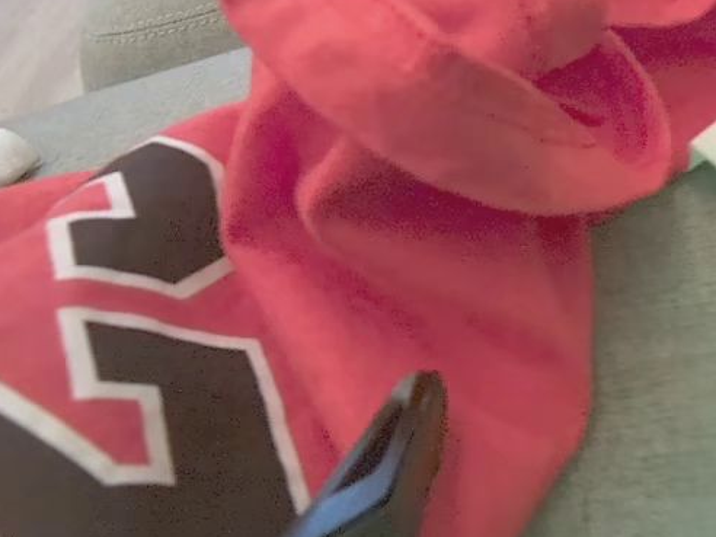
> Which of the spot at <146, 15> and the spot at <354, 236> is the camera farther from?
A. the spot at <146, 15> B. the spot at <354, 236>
A
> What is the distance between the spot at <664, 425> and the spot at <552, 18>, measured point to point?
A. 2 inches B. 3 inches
B
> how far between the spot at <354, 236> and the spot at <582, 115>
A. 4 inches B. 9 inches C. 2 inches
C
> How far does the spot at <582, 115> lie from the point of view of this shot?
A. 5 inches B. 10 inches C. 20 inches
A
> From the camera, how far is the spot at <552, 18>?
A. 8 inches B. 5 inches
B
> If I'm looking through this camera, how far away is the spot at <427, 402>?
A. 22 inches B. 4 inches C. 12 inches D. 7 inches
B
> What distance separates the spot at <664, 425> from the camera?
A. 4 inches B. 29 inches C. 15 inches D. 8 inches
A
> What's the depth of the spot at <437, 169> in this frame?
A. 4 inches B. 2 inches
A
